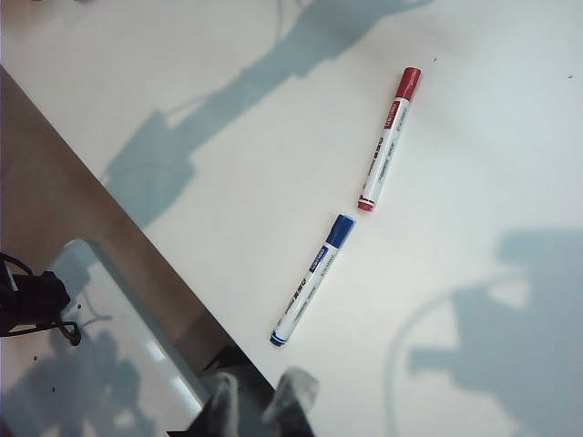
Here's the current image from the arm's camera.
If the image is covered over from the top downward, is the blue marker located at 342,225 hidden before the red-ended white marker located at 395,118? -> no
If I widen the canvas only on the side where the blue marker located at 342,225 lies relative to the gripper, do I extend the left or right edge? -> right
